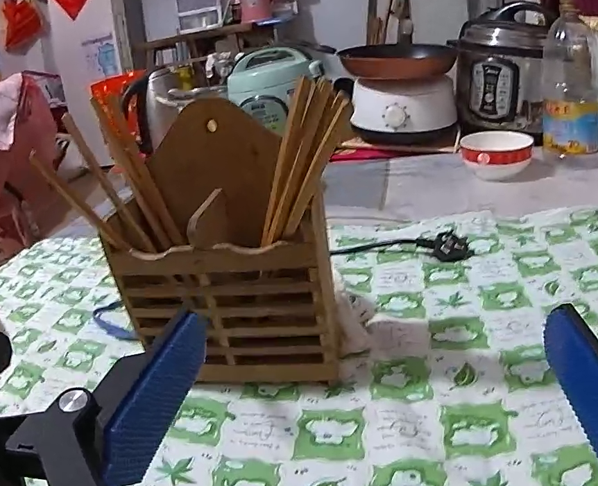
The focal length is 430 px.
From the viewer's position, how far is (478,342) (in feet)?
0.97

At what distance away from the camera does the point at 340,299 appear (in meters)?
0.35

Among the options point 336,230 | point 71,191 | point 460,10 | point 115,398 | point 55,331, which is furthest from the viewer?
point 460,10

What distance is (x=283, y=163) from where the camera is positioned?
0.22m

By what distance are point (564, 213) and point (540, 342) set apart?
0.24 metres

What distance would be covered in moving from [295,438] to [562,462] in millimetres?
162

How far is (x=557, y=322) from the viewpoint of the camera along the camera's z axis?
97mm

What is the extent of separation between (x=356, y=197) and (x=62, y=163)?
253.1cm

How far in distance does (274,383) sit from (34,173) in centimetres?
200.7

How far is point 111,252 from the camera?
0.27 m

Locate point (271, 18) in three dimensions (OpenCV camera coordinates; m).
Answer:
(-0.169, -1.088, 1.891)

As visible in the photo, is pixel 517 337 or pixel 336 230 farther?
pixel 336 230

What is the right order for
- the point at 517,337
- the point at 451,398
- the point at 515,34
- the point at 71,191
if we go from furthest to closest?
1. the point at 515,34
2. the point at 517,337
3. the point at 451,398
4. the point at 71,191

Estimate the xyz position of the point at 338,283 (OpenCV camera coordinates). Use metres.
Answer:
(0.037, 0.039, 0.405)

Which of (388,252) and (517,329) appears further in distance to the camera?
(388,252)

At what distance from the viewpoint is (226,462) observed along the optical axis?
0.24 meters

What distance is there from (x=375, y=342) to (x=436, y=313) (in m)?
0.06

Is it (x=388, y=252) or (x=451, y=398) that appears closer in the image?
(x=451, y=398)

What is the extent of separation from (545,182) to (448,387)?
17.75 inches

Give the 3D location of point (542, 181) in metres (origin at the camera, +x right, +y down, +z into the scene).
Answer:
(0.373, -0.090, 0.575)

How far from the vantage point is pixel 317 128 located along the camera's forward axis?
0.20 metres

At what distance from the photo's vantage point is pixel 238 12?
1.93 metres

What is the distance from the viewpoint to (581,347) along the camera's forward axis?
0.08m
